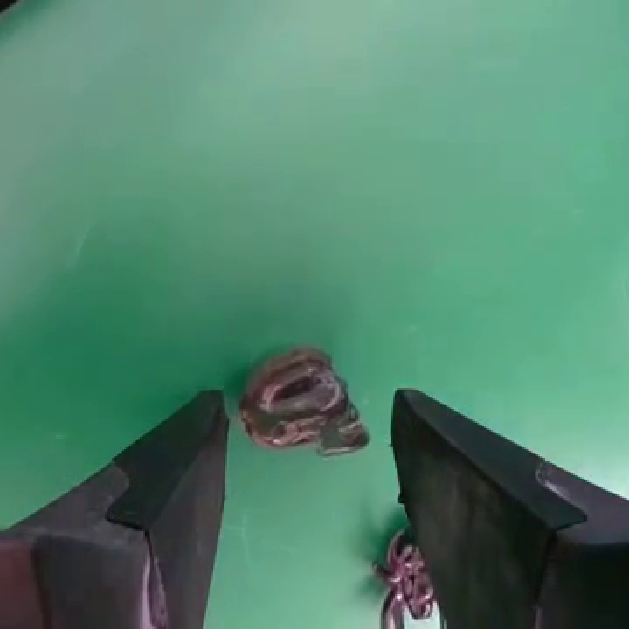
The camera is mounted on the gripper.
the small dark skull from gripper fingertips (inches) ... 0.3
